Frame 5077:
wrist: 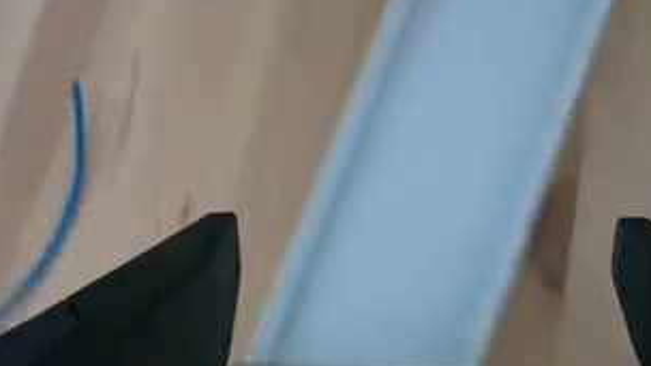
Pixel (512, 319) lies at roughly 16.0 centimeters from the camera.
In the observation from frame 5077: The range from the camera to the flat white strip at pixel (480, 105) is 17.3 centimeters.
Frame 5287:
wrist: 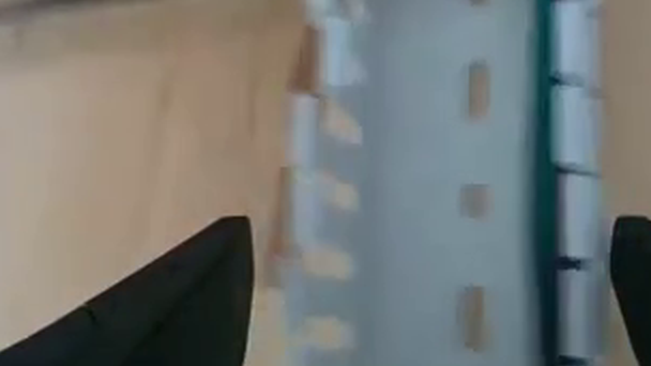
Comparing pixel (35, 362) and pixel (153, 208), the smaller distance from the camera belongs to pixel (35, 362).
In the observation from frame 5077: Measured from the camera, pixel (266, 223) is 18.9 centimeters away.
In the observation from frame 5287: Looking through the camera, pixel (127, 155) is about 19.8 centimeters away.
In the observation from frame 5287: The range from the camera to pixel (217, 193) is 18.4 centimeters.
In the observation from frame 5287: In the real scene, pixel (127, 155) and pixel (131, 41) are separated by 3.5 centimeters, point to point.
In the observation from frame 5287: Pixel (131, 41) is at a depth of 20.6 centimeters.
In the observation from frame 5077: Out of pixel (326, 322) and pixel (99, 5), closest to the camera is pixel (326, 322).
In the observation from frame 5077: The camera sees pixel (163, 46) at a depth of 21.6 centimeters.
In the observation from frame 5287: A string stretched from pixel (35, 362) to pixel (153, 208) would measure 12.8 centimeters.
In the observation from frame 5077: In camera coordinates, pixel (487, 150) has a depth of 17.0 centimeters.
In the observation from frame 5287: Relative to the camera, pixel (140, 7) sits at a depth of 20.8 centimeters.
